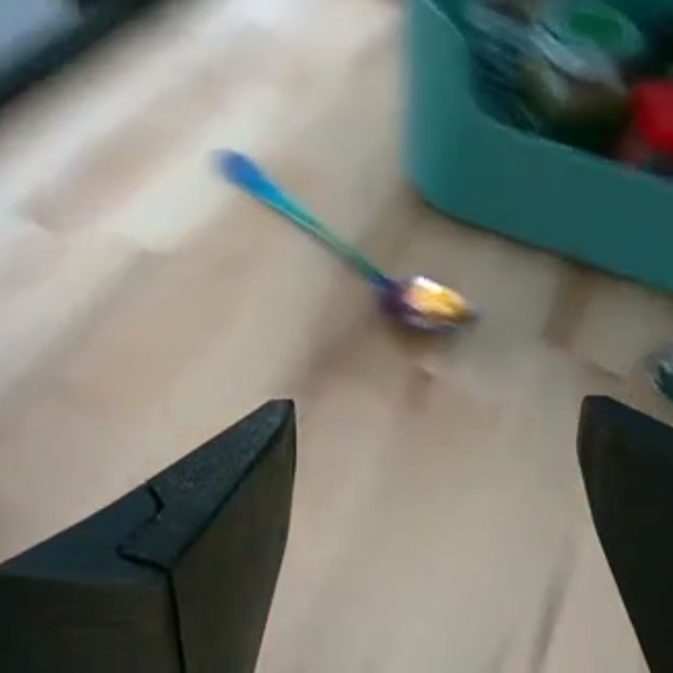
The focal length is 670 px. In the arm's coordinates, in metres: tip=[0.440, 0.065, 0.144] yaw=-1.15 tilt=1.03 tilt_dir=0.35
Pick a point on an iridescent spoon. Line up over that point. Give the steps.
Iridescent spoon: pixel (427, 305)
Where the gripper would land: (356, 644)
Offset right in the picture ≈ 0.028 m
Offset up in the picture ≈ 0.143 m
Picture right, in the arm's axes = (cos(yaw), sin(yaw)) = (cos(-1.15), sin(-1.15)) = (0.408, -0.913)
Picture up, in the arm's axes = (-sin(yaw), cos(yaw)) = (0.913, 0.408)
Move = offset right · picture right + offset up · picture up = 0.028 · (0.408, -0.913) + 0.143 · (0.913, 0.408) = (0.142, 0.033) m
Target = tip + move = (0.440, 0.065) + (0.142, 0.033) = (0.582, 0.098) m
Length of the move = √(0.142² + 0.033²) = 0.146 m
Lined up before the move (within 0.02 m)? 0.146 ≥ 0.02, so no
